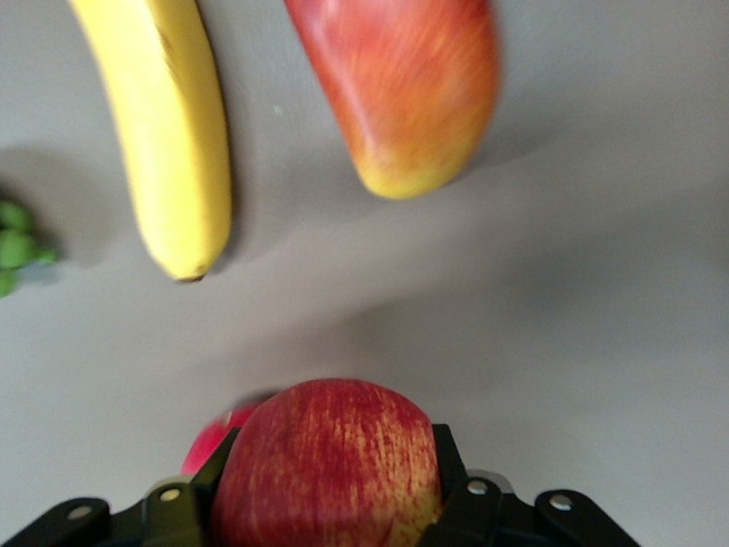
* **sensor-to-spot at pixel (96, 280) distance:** 9.5 inches
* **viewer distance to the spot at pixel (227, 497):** 4.3 inches
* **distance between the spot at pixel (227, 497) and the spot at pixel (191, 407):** 7.2 inches
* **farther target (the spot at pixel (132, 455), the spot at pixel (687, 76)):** the spot at pixel (132, 455)
